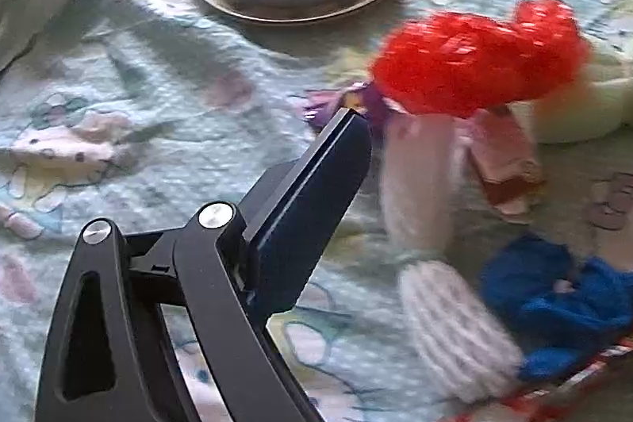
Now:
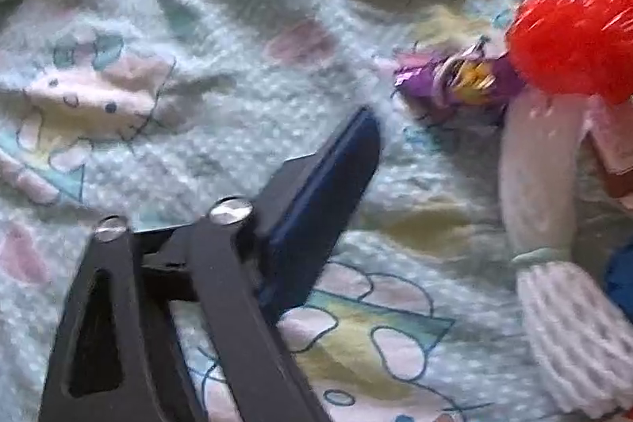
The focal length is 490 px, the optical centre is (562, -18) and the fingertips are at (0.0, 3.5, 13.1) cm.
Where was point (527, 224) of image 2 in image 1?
[402, 230]
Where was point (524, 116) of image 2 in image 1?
[397, 137]
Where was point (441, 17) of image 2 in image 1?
[347, 58]
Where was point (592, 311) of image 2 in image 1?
[455, 304]
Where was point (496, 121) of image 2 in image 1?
[380, 144]
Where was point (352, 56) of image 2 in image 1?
[268, 99]
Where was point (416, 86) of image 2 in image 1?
[321, 119]
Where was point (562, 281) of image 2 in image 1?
[430, 278]
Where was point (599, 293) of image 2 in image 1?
[464, 288]
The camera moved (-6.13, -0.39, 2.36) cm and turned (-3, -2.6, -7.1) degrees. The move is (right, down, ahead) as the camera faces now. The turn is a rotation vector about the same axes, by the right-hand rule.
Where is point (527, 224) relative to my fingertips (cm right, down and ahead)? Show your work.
In image 1: (402, 230)
Lens distortion: too large to triangulate
Estimated depth ≈ 17.3 cm
Right of the camera ≈ -1.4 cm
Down from the camera ≈ 9.4 cm
Offset = (right, down, depth) - fingertips = (-1.4, 9.4, 17.3) - (0.0, 3.5, 13.1) = (-1.4, 5.9, 4.2) cm
Would the fingertips close on that exact spot? no
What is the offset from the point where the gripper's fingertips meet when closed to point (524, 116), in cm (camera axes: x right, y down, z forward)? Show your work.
In image 1: (397, 137)
Lens distortion: too large to triangulate
Estimated depth ≈ 19.7 cm
Right of the camera = (x - centre x) · depth / focal length = (524 - 562) · 19.7 / 490 = -1.5 cm
Down from the camera = (y - centre y) · depth / focal length = (116 - (-18)) · 19.7 / 490 = 5.4 cm
Offset = (right, down, depth) - fingertips = (-1.5, 5.4, 19.7) - (0.0, 3.5, 13.1) = (-1.5, 1.9, 6.6) cm
Would the fingertips close on that exact spot? no
